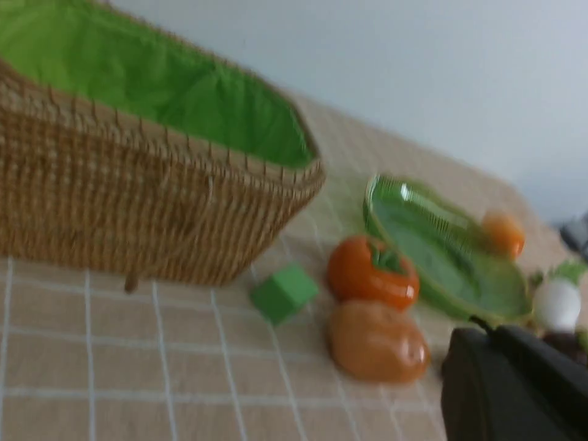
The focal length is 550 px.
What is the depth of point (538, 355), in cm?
9.9
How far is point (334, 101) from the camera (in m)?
0.869
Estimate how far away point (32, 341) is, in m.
0.331
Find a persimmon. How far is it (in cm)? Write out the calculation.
Pixel: (372, 274)
Opposite edges: (327, 264), (418, 278)
Size in the image = √((418 − 327)² + (278 − 264)²) = 92 px
Physical size ≈ 8.7 cm
Distance = focal length × physical size / size in the image = 550 × 8.7 / 92 = 52.0 cm
